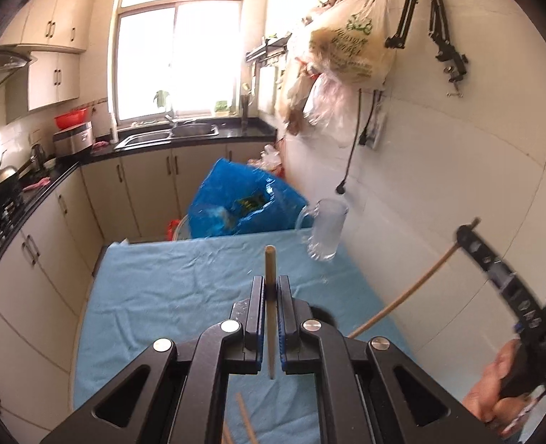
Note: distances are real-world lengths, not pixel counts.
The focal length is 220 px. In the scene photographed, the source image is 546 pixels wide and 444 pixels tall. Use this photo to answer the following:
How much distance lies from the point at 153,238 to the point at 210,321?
1427 mm

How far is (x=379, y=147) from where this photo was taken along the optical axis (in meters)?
0.571

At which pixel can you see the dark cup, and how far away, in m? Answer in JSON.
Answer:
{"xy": [325, 315], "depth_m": 0.334}

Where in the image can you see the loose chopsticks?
(246, 421)

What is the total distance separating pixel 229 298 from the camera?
45.9 centimetres

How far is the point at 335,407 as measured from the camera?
0.136 feet

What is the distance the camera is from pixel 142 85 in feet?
4.648

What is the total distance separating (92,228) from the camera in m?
1.262

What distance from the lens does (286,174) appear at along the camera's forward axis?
1339 millimetres

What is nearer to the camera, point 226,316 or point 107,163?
point 226,316

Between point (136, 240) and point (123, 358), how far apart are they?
59.22 inches

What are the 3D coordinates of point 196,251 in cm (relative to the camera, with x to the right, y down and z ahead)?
(-20.5, 8.0, 56.7)

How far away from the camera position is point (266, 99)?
4.717ft

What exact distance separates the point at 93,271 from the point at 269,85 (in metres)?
1.869

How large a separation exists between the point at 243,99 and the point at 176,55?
763mm

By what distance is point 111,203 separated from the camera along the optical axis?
51.55 inches

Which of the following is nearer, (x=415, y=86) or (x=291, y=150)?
(x=415, y=86)

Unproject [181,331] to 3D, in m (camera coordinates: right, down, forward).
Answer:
(-0.182, 0.218, 0.373)

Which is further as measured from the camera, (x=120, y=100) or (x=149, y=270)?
(x=120, y=100)
